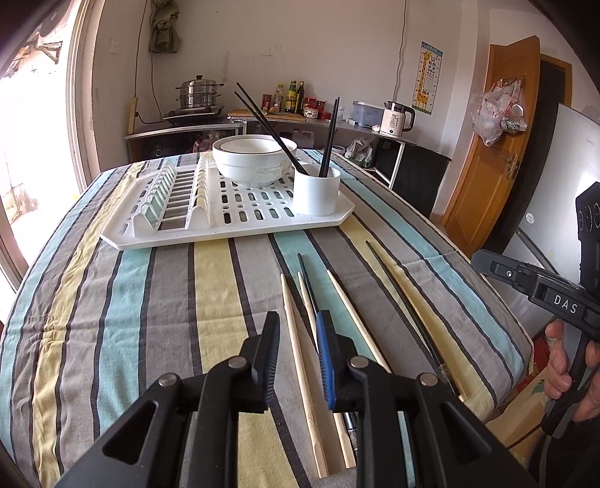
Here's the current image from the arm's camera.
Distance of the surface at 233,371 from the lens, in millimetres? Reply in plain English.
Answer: The camera is separated from the surface at 233,371 by 73 millimetres.
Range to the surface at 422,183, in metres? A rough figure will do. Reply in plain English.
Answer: The z-distance from the camera to the surface at 422,183 is 1.72 metres.
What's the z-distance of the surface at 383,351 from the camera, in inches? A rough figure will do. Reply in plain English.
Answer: From where the picture was taken, the surface at 383,351 is about 7 inches away.
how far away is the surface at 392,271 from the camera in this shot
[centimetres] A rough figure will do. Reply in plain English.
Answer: The range from the camera to the surface at 392,271 is 28 centimetres.
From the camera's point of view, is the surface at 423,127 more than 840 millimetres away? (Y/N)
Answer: Y
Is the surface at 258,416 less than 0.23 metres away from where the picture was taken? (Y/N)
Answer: Y
